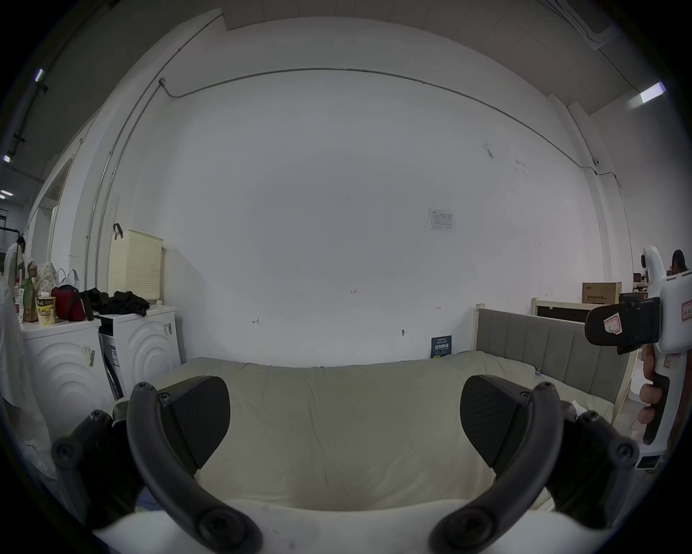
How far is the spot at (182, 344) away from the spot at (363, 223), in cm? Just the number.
164.3
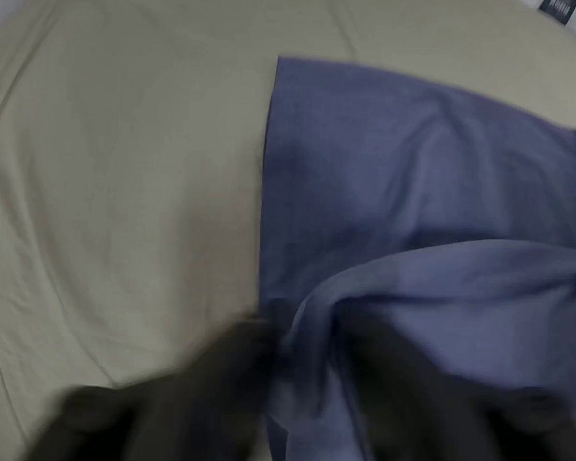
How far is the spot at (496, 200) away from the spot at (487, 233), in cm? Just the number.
3.7
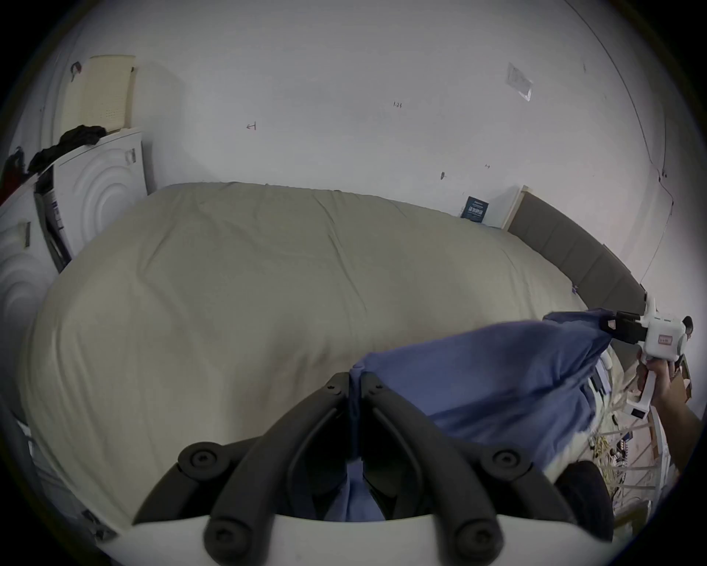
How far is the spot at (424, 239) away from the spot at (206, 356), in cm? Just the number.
65.7
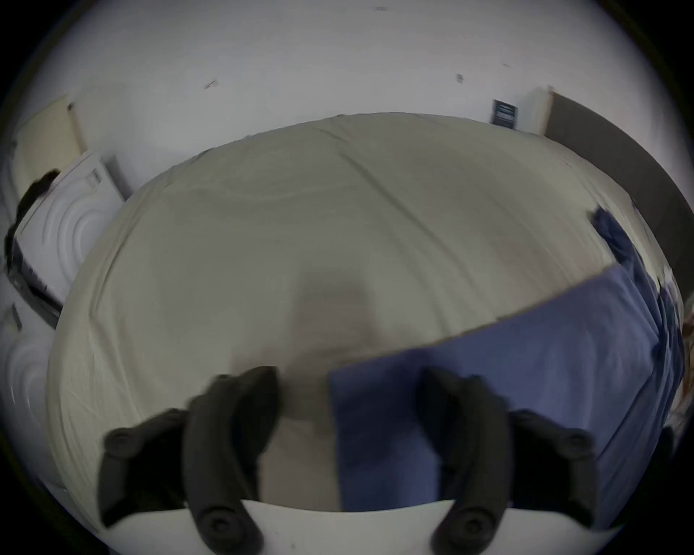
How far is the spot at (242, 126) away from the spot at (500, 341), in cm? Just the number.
95.1
